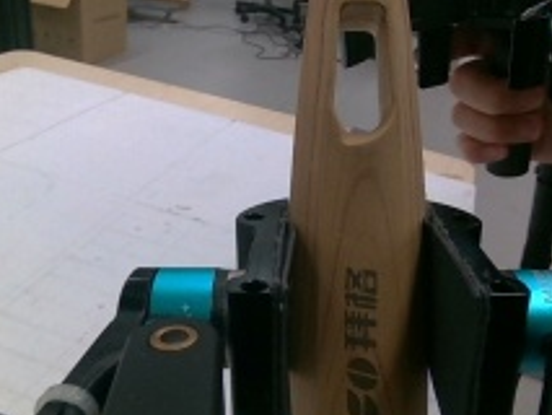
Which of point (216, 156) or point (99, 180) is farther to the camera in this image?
point (216, 156)

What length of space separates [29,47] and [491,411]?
59.55 inches

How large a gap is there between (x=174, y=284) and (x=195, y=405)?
0.078ft

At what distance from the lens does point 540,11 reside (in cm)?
20.9

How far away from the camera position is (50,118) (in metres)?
0.53

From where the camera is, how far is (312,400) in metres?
0.08

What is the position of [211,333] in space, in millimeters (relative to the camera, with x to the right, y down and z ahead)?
(-8, 15, 69)

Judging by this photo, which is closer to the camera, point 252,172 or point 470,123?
point 470,123

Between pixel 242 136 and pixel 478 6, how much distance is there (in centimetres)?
32.6

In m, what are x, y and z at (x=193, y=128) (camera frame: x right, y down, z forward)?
(-0.079, -0.076, 0.548)

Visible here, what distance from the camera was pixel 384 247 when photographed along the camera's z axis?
0.261ft

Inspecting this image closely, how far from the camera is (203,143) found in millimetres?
519

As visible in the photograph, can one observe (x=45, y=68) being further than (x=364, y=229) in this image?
Yes

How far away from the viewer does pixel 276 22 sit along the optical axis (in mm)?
3796

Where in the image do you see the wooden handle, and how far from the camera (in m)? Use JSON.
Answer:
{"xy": [353, 234], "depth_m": 0.080}

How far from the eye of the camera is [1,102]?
0.54 metres

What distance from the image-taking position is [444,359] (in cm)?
7.7

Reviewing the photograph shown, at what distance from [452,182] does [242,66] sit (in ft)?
8.16
